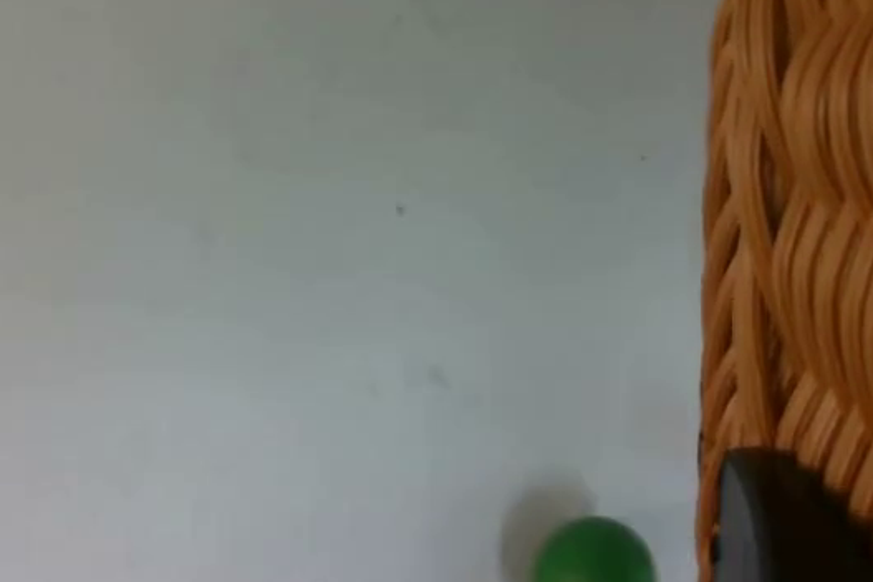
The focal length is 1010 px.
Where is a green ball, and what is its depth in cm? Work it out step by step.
Pixel: (597, 571)
Edge pixels: (534, 567), (655, 567)
Apparent size = 655 - 534 = 121 px
True size ~ 4.3 cm
Depth = focal length * true size / apparent size = 1010 * 4.3 / 121 = 35.9 cm
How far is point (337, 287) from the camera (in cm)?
32.3
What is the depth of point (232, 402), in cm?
30.9
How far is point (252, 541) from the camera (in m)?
0.32
